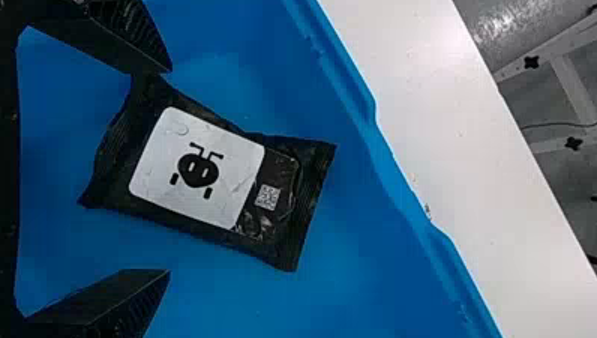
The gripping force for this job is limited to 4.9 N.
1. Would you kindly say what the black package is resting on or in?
The black package is resting in a blue bin or tray.
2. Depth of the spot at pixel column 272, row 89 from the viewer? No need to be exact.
Approximately 0.24 metres.
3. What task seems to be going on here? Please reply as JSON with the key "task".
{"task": "picking up a black package from a blue container with a gripper"}
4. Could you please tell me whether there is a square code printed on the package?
Yes, a small square code is printed on the package.
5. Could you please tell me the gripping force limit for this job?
It is 4.9 N.
